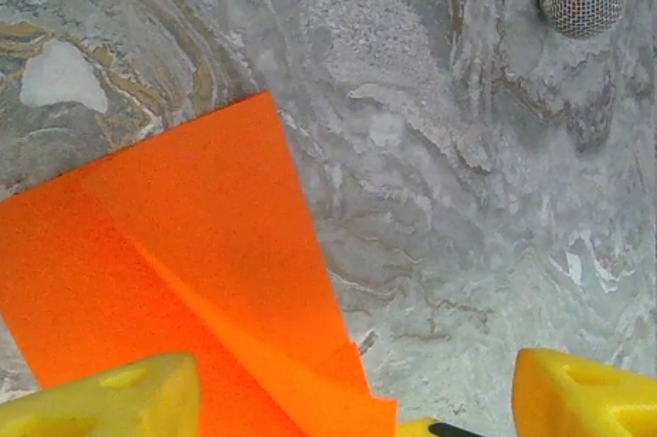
Operator: Is the partly orange paper sheet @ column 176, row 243 rightward of where the gripper currently is?
a. No
b. Yes
Robot: a.
Operator: gripper pushed 20cm where it points... still short of the partly orange paper sheet?
a. Yes
b. No
Robot: b.
